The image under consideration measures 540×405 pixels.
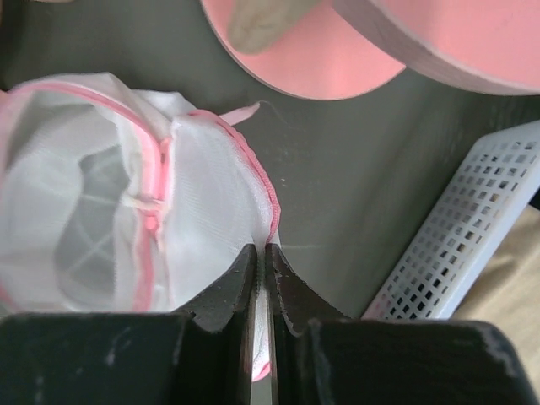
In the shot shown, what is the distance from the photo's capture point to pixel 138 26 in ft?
0.741

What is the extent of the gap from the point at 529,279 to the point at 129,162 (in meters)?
0.305

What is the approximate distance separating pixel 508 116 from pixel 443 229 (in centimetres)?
13.1

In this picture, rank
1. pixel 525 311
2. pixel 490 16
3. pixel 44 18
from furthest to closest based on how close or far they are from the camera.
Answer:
pixel 525 311
pixel 44 18
pixel 490 16

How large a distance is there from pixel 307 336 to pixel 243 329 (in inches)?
0.95

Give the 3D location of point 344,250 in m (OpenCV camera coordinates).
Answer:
(0.069, 0.042, 0.307)

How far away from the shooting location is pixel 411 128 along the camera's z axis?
0.937 feet

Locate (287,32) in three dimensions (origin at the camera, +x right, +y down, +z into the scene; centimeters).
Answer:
(1.2, -11.5, 21.9)

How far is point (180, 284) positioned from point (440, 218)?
0.221 m

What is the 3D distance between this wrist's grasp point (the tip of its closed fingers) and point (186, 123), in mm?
81

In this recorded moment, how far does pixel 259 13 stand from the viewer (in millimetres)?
137

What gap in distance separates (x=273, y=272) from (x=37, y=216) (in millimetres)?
205

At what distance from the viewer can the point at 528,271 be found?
23.9cm

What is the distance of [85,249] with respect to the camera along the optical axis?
0.249 meters

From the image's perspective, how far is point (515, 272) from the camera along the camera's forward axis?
0.764ft

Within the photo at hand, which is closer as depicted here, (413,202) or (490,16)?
(490,16)

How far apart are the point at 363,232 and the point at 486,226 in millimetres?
104

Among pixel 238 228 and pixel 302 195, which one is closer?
pixel 238 228

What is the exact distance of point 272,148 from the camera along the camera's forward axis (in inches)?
10.54

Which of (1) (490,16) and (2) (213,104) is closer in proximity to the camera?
(1) (490,16)

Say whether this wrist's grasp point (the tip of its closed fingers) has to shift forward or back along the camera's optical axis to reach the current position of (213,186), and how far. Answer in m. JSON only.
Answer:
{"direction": "forward", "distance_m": 0.020}

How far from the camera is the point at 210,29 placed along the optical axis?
0.770 ft

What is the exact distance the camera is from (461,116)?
11.47 inches

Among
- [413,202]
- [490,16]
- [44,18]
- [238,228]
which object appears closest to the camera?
[490,16]

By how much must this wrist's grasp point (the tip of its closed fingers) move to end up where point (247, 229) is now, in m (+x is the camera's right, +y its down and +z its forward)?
(-0.007, -0.009, 0.006)

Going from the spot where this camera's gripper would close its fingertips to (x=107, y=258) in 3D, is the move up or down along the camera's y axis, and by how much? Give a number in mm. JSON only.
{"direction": "down", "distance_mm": 21}

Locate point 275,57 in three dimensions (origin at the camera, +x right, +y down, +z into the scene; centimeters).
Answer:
(0.4, -10.0, 22.2)
